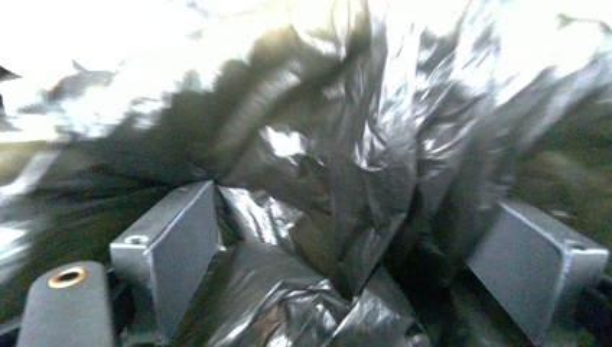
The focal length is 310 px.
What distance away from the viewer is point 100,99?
0.262ft

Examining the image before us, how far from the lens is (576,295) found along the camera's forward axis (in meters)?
0.065

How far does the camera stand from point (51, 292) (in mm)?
55

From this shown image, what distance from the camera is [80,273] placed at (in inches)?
2.39

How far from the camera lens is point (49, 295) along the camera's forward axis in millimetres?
55

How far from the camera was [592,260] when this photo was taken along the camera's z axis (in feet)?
0.205
